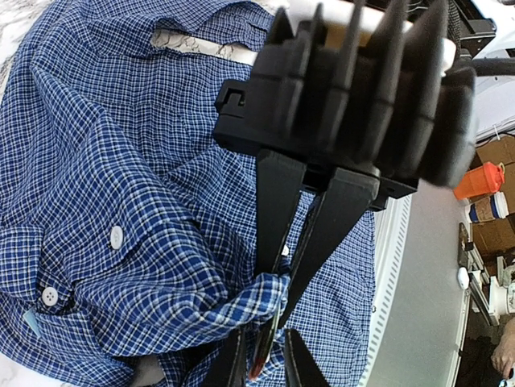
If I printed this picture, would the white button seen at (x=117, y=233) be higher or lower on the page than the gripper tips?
Higher.
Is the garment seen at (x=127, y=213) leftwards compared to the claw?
Yes.
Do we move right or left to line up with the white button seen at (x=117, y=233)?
left
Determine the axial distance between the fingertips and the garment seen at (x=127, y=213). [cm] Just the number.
5.6
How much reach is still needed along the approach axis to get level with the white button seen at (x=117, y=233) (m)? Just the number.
0.054
